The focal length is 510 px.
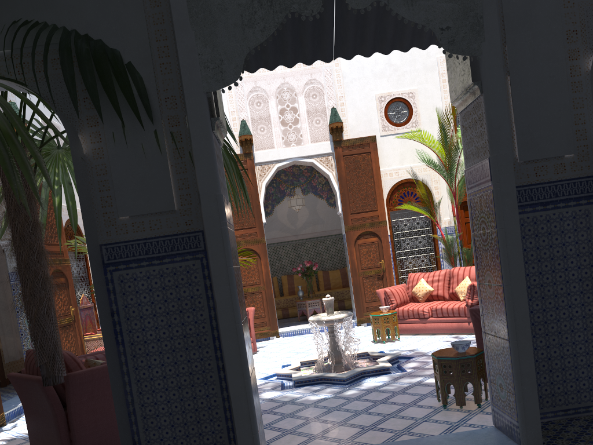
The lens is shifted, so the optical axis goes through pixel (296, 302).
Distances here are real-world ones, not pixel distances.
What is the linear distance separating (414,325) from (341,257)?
3.70 meters

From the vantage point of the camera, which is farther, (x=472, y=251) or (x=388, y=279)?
(x=388, y=279)

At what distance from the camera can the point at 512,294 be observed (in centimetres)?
206

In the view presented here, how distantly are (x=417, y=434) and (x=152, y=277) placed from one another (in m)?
1.58

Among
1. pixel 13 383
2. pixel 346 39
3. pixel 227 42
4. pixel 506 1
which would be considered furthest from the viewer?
pixel 13 383

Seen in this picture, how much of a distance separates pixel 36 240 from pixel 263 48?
162 cm

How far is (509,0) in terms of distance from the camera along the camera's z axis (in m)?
2.24

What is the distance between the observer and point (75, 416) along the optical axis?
2.95 meters

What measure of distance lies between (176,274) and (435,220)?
4677 millimetres

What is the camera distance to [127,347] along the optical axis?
7.62 feet

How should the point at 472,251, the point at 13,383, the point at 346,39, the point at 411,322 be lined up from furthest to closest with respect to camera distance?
the point at 472,251 → the point at 411,322 → the point at 13,383 → the point at 346,39

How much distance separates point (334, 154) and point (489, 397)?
454cm

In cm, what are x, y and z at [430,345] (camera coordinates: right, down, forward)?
(133, 43, 504)

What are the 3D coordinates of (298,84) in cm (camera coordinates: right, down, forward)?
(3, -290, 675)

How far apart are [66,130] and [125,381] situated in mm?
1119

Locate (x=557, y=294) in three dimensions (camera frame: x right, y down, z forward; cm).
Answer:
(121, -4, 235)

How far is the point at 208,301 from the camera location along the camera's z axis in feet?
7.60

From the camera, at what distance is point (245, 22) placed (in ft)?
6.41

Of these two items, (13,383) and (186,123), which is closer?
(186,123)

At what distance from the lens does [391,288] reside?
19.5 feet

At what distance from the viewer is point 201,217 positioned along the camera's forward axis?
7.54ft

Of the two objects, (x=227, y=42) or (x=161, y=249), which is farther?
(x=161, y=249)

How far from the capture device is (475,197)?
2219 millimetres
